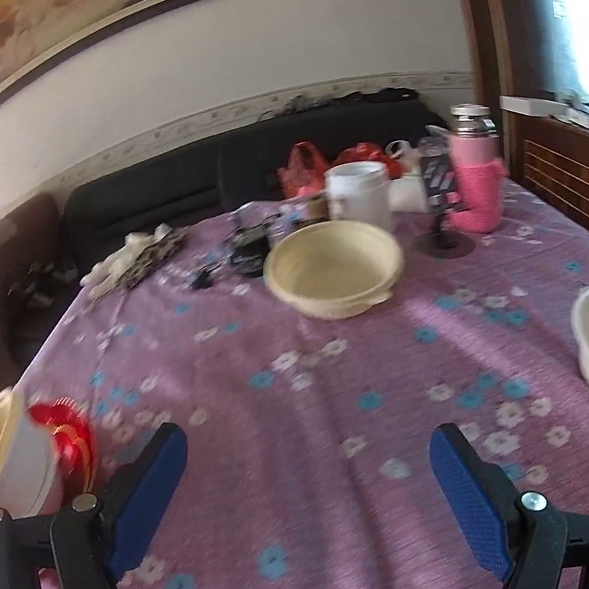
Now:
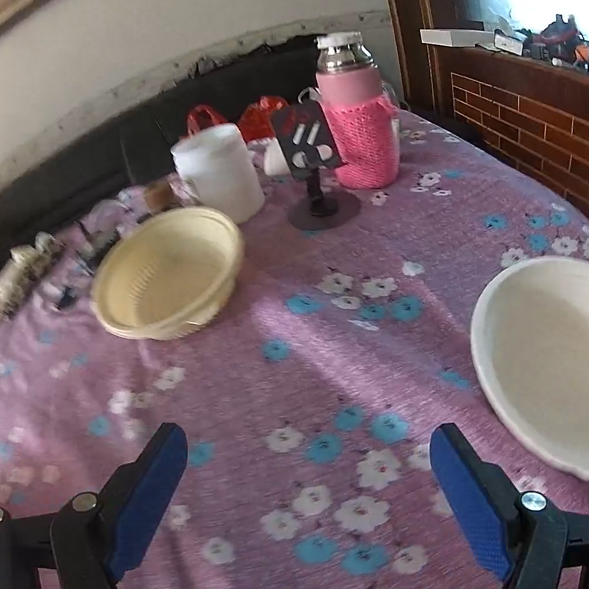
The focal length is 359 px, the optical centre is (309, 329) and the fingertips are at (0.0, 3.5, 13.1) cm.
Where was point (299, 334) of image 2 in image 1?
[445, 323]
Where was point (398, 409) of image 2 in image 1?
[522, 375]
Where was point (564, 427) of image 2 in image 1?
out of view
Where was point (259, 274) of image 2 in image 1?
[407, 280]
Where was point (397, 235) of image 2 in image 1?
[506, 268]
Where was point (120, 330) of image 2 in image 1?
[303, 301]
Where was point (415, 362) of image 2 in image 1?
[529, 346]
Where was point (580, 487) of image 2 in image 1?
out of view
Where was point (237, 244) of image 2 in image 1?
[398, 251]
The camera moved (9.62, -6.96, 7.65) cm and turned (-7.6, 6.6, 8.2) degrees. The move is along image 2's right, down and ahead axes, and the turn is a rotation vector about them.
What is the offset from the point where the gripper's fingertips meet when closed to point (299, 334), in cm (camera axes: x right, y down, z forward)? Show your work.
Same point in image 1: (445, 323)
Lens distortion: too large to triangulate
Depth ≈ 26.4 cm
Right of the camera = (x − centre x) × depth / focal length = (299 − 309) × 26.4 / 359 = -0.7 cm
Down from the camera = (y − centre y) × depth / focal length = (334 − 329) × 26.4 / 359 = 0.4 cm
From the fingertips = (right, down, depth) − fingertips = (-0.7, 0.4, 26.4) − (0.0, 3.5, 13.1) = (-0.7, -3.1, 13.3) cm
Between the fingers? no
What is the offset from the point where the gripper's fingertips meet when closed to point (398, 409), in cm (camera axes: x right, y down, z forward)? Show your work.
Same point in image 1: (522, 375)
Lens distortion: significant, but it mostly cancels in the depth
Corrected for the turn = (522, 375) rotated by (7.6, -6.6, -8.2) degrees = (470, 300)
Parallax in y = 300 − 409 = -109 px
Pixels from centre = 300 − 329 = -29 px
Depth = (focal length × move down − pixels from centre × move ahead) / parallax = (359 × (-6.96) − (-29) × 7.65) / (-109) = (-2498.64 − (-221.85)) / (-109) = -2276.79 / (-109) = 20.9 cm
Right of the camera ≈ 5.4 cm
Down from the camera ≈ 4.8 cm
From the fingertips = (right, down, depth) − fingertips = (5.4, 4.8, 20.9) − (0.0, 3.5, 13.1) = (5.4, 1.3, 7.8) cm
Between the fingers? no
